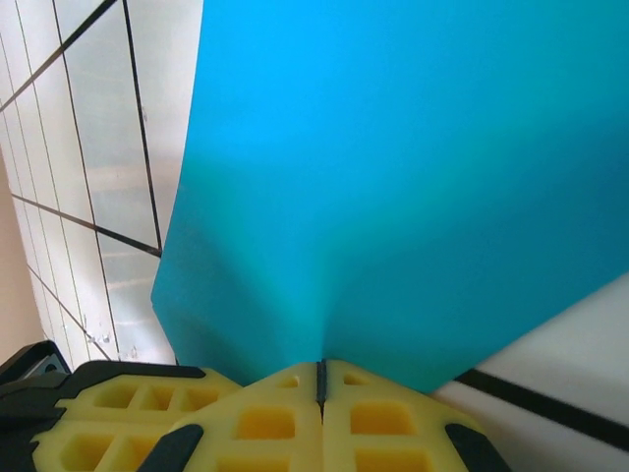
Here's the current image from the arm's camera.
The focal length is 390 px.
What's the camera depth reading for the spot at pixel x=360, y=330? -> 84 mm
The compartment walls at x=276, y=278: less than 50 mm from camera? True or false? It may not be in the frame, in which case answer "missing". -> missing
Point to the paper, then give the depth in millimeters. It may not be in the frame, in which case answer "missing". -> x=393, y=197, 70 mm
